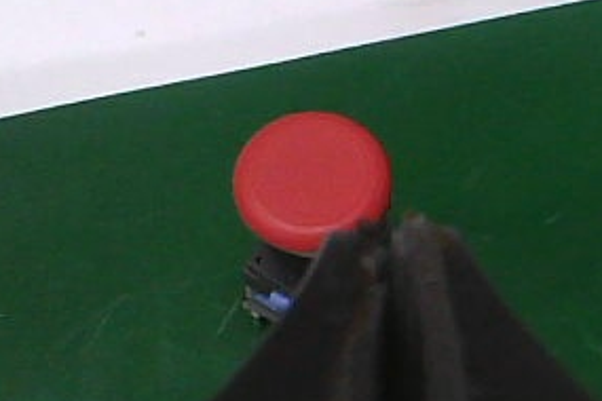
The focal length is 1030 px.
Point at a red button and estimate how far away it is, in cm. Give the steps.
Position in the image: (313, 172)
Opposite edges: (242, 213), (379, 142)
Size in the image = sqrt((379 - 242)^2 + (213 - 142)^2) = 154 px
Physical size ≈ 3.8 cm
Depth = focal length * physical size / size in the image = 1030 * 3.8 / 154 = 25.4 cm
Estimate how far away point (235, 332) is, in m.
0.301
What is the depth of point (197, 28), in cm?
44.8
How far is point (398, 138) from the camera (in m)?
0.339
